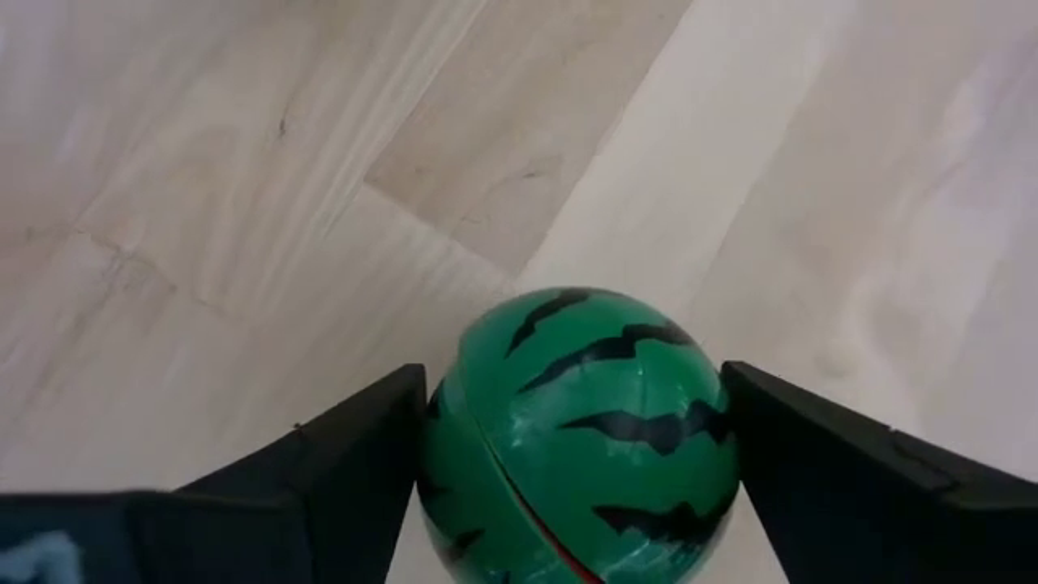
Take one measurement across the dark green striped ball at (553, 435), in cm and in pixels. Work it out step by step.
Real size ≈ 5.3 cm
Opposite edges: (422, 435), (735, 435)
Size in pixels = 735 − 422 = 313 px
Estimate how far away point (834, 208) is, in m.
0.170
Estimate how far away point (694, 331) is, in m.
0.157
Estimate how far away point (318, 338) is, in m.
0.132
